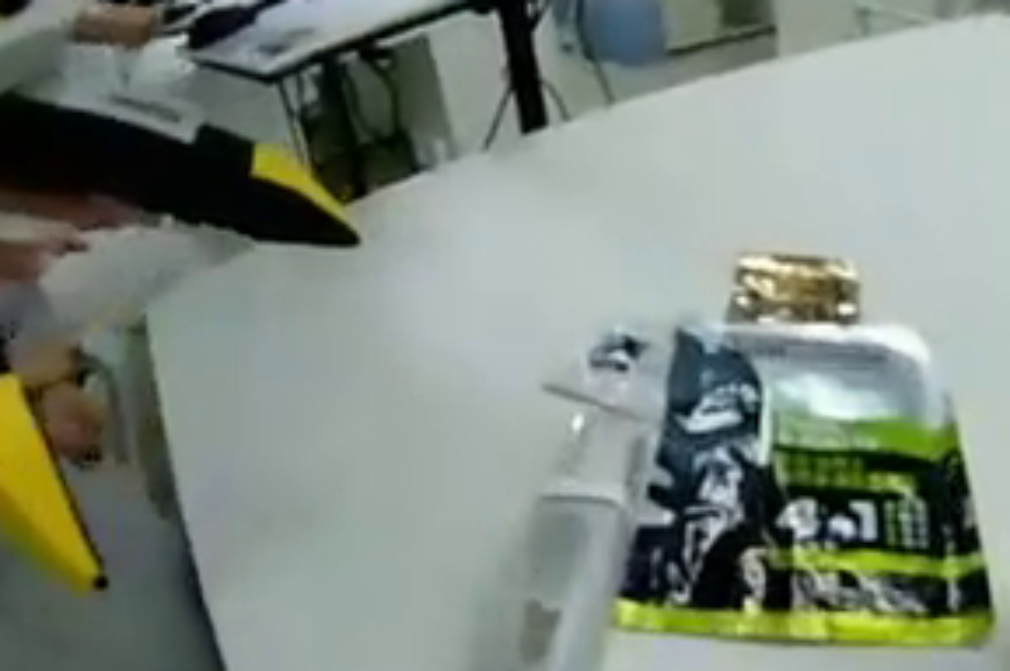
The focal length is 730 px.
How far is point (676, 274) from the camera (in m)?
0.372
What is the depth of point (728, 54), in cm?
336.3
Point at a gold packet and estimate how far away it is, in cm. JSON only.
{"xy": [781, 288], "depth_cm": 34.6}
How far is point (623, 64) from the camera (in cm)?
339.3
